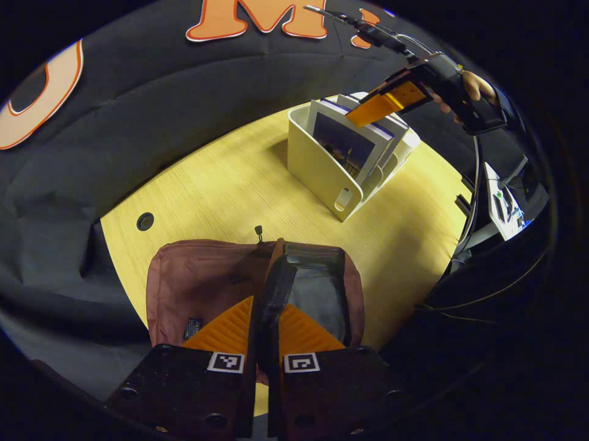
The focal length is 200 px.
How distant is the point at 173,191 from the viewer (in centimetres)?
45.2

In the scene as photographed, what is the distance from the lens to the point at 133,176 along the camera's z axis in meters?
0.373

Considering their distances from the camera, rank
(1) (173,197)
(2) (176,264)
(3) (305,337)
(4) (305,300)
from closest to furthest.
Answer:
1. (3) (305,337)
2. (2) (176,264)
3. (4) (305,300)
4. (1) (173,197)

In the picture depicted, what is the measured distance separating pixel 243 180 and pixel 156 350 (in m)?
0.481

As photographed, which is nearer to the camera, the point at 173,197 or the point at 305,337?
the point at 305,337

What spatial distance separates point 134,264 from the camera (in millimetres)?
346

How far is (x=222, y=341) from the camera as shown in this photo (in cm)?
7.7

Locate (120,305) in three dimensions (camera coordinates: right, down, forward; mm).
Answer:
(-467, 274, 333)

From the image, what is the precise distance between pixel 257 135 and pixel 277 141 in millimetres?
72

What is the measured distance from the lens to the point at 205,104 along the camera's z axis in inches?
13.70

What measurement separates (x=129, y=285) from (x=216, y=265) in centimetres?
27.1

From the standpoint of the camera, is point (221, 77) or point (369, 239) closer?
point (221, 77)

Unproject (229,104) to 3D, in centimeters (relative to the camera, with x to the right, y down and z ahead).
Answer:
(-14.9, -34.0, 39.9)

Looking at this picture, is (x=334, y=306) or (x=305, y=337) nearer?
(x=305, y=337)

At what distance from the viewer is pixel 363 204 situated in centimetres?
50.1

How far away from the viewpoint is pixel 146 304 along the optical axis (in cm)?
23.6

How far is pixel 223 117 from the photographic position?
0.434m

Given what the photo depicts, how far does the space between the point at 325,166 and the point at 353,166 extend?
57mm

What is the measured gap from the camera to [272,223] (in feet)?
1.461

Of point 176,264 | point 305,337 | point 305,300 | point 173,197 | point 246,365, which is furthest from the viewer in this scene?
point 173,197

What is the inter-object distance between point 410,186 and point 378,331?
485 millimetres

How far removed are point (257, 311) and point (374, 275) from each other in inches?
15.09

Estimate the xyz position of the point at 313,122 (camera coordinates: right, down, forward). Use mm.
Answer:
(47, -222, 351)
